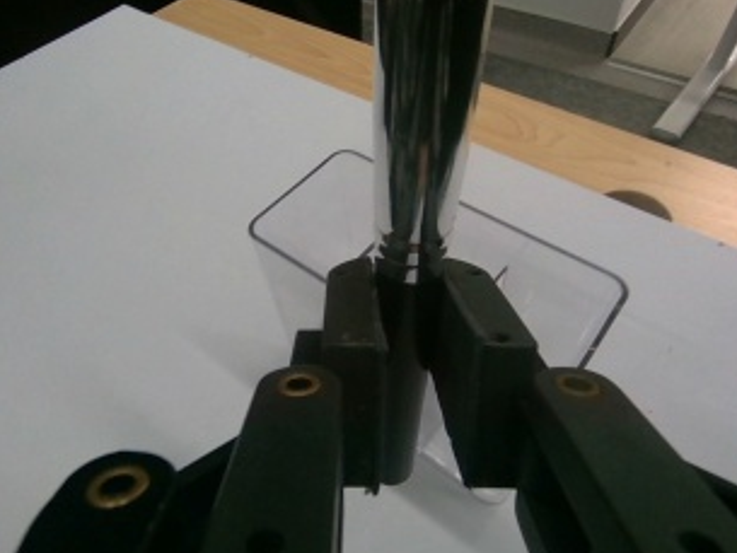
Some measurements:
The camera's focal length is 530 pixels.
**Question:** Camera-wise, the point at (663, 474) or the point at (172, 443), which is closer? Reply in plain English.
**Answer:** The point at (663, 474) is in front.

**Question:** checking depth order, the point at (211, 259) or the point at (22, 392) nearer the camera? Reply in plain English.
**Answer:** Closer: the point at (22, 392)

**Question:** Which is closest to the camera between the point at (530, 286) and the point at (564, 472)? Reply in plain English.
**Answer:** The point at (564, 472) is the nearer one.

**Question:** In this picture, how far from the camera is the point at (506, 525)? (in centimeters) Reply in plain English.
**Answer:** 22.7 centimeters.

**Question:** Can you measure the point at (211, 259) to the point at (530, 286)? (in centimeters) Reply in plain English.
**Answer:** They're about 20.2 centimeters apart.

